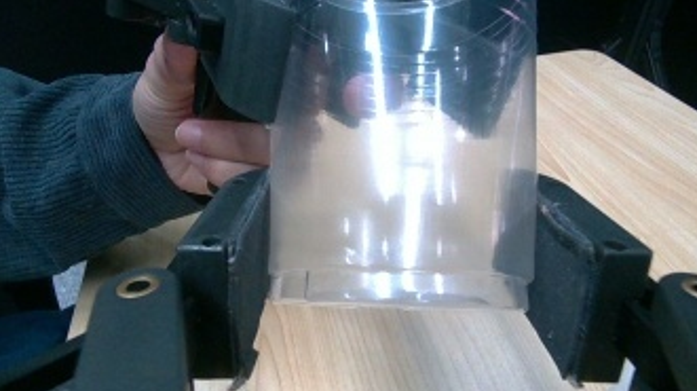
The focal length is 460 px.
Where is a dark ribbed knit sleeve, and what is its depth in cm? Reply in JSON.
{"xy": [32, 178], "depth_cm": 25.6}
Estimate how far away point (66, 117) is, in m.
0.255
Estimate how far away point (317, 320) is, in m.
0.303
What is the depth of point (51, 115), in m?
0.257
